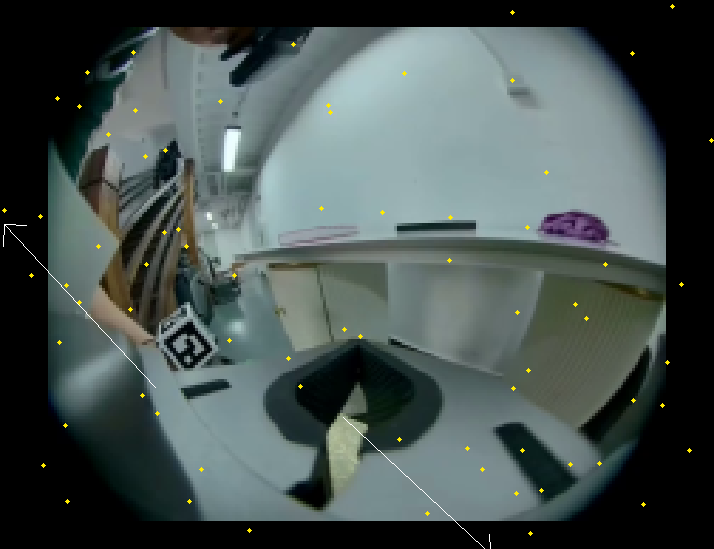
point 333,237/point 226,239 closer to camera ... point 333,237
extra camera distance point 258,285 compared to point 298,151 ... 1646 millimeters
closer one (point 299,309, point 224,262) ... point 299,309
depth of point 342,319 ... 343 millimeters
